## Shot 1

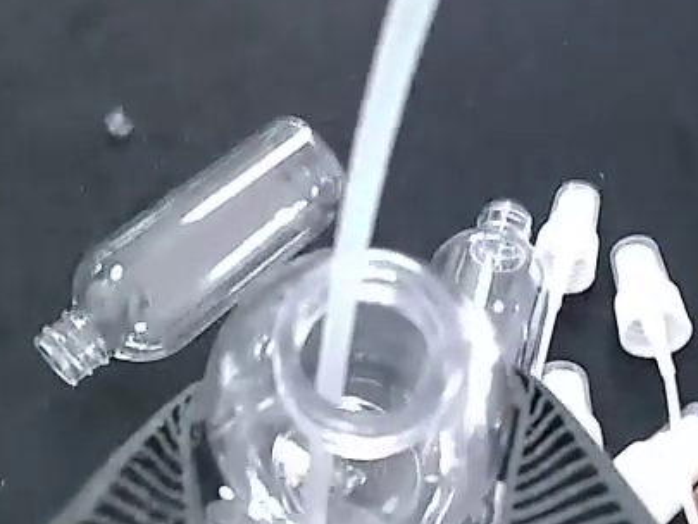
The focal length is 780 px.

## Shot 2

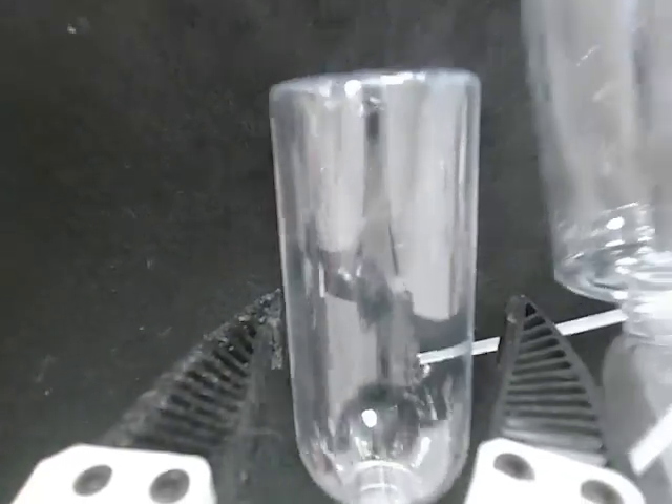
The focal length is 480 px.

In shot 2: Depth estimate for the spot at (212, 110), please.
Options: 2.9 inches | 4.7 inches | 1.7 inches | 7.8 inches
4.7 inches

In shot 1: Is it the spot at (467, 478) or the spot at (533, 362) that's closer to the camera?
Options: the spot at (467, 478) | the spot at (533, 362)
the spot at (467, 478)

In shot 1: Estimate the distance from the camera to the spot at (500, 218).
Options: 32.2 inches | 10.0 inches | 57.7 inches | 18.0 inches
10.0 inches

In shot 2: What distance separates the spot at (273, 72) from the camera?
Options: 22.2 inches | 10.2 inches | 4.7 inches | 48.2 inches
4.7 inches

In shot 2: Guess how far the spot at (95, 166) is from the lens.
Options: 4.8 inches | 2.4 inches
4.8 inches

